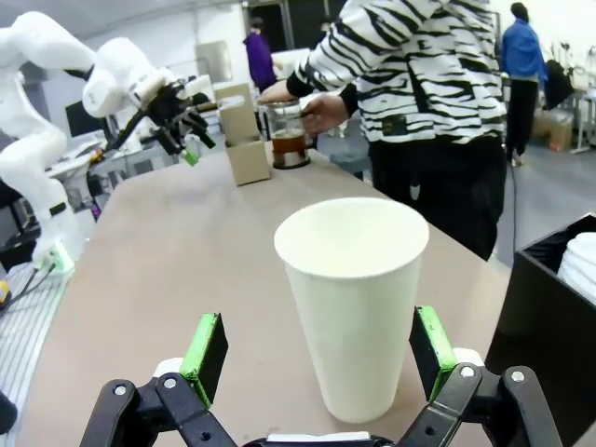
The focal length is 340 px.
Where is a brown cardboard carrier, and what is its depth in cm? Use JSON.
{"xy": [247, 149], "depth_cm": 73.4}
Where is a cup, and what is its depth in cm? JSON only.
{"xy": [355, 297], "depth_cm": 16.2}
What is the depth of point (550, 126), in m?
3.363
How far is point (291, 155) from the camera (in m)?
0.825
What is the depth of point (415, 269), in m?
0.168
